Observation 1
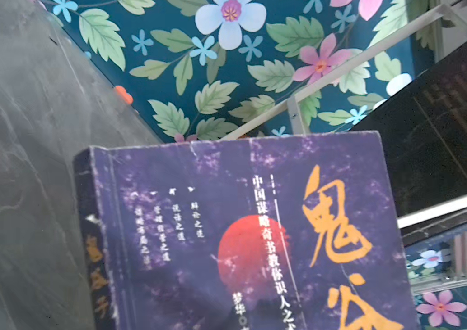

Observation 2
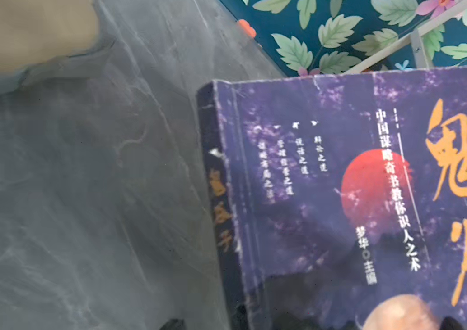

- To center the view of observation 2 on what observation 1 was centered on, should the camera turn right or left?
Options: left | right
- right
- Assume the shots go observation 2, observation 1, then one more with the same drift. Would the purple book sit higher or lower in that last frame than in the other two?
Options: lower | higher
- lower
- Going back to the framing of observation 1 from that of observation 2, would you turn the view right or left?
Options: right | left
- right
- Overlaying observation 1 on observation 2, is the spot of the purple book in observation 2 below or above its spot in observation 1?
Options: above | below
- above
